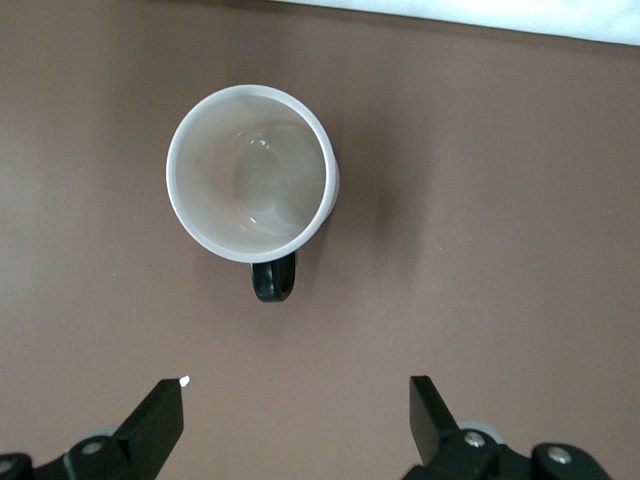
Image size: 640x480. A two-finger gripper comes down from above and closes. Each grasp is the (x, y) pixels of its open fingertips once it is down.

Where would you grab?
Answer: [[168, 224], [231, 173]]

